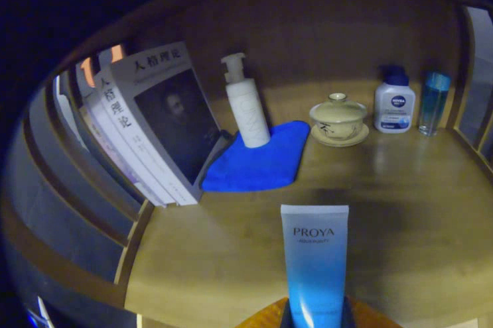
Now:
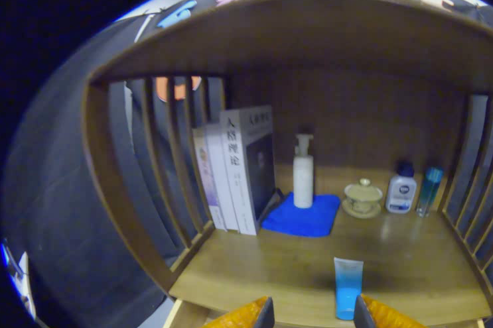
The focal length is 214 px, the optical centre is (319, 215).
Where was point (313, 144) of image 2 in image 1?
[249, 63]
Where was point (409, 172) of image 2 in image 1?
[402, 79]
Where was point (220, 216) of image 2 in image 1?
[149, 191]
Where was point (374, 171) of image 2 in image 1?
[349, 82]
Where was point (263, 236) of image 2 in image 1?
[206, 202]
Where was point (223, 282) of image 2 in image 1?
[169, 285]
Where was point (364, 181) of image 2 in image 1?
[337, 95]
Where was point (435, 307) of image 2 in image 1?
[470, 287]
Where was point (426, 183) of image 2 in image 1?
[428, 94]
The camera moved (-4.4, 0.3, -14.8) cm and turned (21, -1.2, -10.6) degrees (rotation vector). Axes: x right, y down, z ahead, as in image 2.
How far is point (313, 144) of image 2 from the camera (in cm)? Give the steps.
In image 1: (249, 63)
Lens distortion: too large to triangulate
Depth ~ 43.4 cm
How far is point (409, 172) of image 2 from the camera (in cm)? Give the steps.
In image 1: (402, 79)
Lens distortion: too large to triangulate
Depth ~ 42.5 cm
